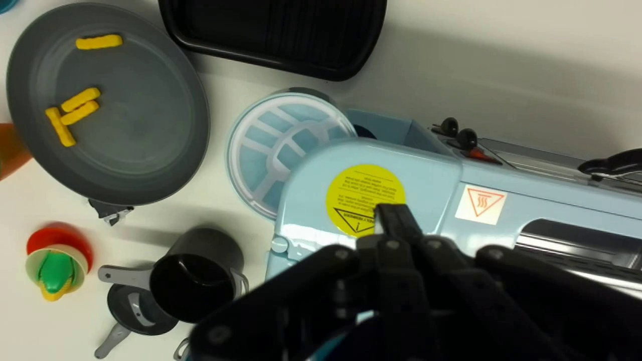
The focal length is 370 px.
The camera sees the spot at pixel x=509, y=85 at a depth of 46.4 cm.
The distance from the camera to the spot at pixel x=533, y=40 is 44.3 cm.
The depth of the spot at pixel x=323, y=58 is 45.2 cm.
When the spot at pixel x=354, y=27 and the spot at pixel x=309, y=194 are compared by distance to the camera, the closer is the spot at pixel x=309, y=194.
The z-distance from the camera to the spot at pixel x=169, y=135 is 50.0 cm.
A straight line from the spot at pixel x=309, y=194 to the spot at pixel x=323, y=58 would be 22.2 cm long.
The camera is separated from the spot at pixel x=235, y=53 by 44.5 cm.
From the spot at pixel x=533, y=40 to the spot at pixel x=169, y=135 it is 47.8 cm.
